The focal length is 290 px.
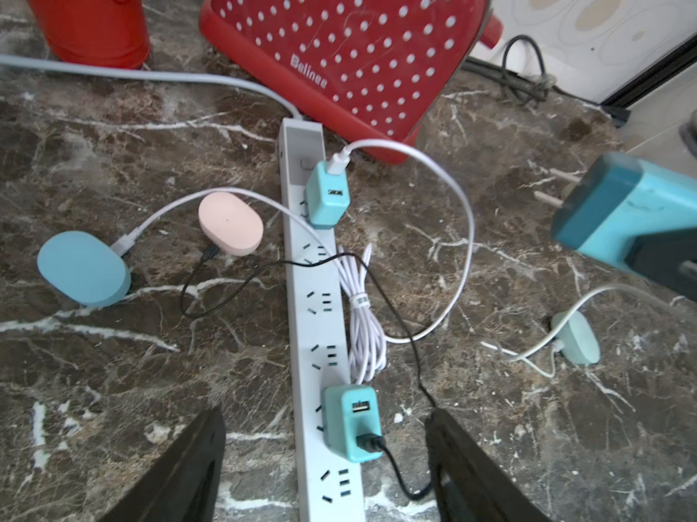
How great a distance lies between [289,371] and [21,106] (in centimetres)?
32.2

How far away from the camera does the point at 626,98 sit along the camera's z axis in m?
0.68

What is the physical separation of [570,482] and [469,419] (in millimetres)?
134

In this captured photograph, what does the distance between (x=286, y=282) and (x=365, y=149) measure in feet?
0.58

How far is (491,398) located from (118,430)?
0.34m

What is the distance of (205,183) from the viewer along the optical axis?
277mm

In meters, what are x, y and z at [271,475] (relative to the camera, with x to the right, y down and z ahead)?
(-0.061, 0.157, 0.224)

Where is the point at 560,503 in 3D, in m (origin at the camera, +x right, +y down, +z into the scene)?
(0.215, 0.232, 0.320)

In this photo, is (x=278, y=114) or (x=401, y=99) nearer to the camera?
(x=401, y=99)

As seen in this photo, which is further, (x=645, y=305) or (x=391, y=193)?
(x=645, y=305)

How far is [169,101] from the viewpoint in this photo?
0.29 metres

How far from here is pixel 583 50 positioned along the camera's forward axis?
1.995ft

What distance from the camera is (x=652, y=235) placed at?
0.463 feet

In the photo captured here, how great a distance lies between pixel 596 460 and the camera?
1.168 ft

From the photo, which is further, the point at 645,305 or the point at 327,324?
the point at 645,305

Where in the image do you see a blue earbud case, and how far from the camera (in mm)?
(84, 269), 195 mm

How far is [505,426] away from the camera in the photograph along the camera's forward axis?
323 mm

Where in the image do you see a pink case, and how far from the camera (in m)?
(230, 223), 0.248 m

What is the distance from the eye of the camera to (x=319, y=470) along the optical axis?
21.1 centimetres
